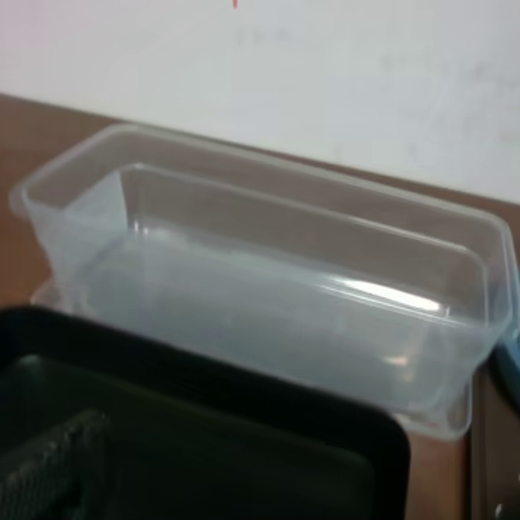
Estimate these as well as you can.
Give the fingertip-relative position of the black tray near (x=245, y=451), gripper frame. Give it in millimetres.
left 51 millimeters / down 161 millimeters / forward 142 millimeters
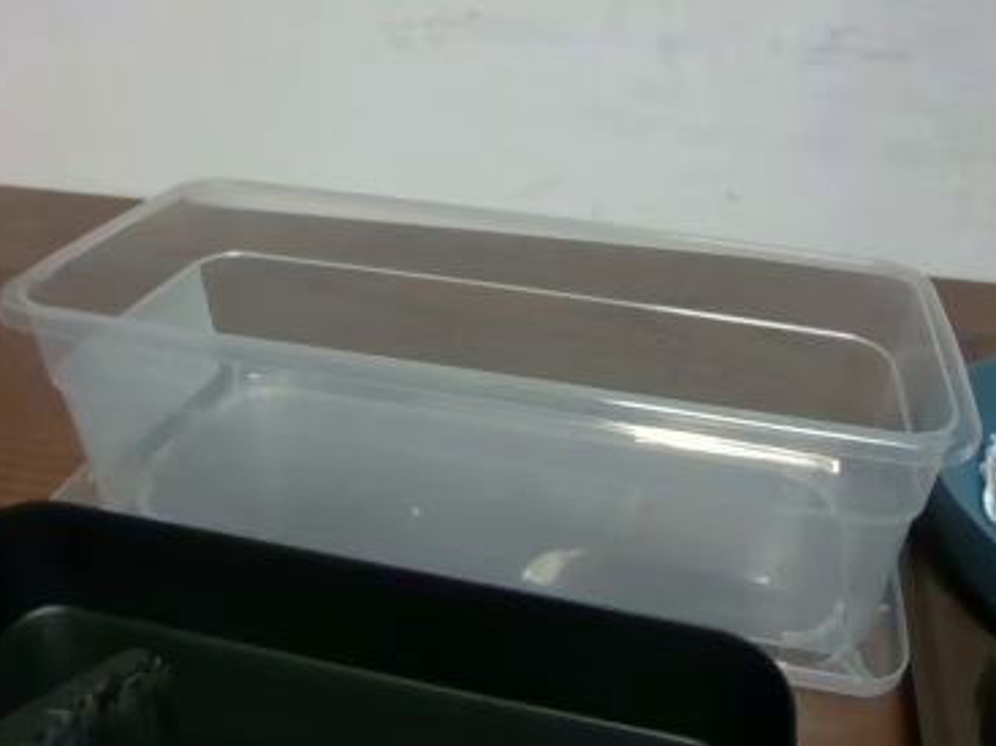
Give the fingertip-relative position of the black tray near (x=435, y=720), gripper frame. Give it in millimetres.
left 45 millimeters / down 150 millimeters / forward 135 millimeters
